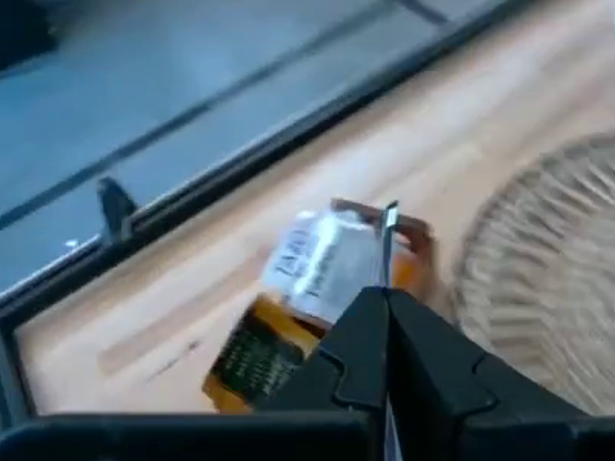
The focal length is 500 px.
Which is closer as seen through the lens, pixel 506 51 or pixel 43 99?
pixel 506 51

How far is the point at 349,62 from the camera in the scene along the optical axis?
6.286ft

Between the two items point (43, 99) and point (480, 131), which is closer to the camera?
point (480, 131)

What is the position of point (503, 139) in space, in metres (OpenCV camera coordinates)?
(0.171, -0.080, 0.421)

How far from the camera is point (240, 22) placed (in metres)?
2.247

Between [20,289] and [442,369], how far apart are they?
43.3 centimetres

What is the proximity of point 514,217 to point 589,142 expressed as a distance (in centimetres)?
10.3

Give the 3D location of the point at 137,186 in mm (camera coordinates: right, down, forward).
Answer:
(-581, -151, 1762)

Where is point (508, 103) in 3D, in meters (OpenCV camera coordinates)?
(0.184, -0.117, 0.443)

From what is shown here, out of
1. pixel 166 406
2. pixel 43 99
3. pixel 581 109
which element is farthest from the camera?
pixel 43 99

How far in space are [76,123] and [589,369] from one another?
2144mm

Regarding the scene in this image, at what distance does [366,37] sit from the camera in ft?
6.514

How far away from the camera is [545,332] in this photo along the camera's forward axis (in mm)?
313

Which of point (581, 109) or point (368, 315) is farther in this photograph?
point (581, 109)

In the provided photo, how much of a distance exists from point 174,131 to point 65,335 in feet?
5.199

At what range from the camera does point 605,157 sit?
0.381 meters

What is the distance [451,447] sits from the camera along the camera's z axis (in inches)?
2.45

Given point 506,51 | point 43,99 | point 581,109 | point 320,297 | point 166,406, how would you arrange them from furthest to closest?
point 43,99
point 506,51
point 581,109
point 166,406
point 320,297

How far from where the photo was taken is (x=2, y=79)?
93.71 inches

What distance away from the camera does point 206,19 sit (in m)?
2.325

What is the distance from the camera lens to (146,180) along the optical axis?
1.767m

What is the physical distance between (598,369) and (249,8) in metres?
2.338

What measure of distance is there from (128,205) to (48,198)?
156.7 cm
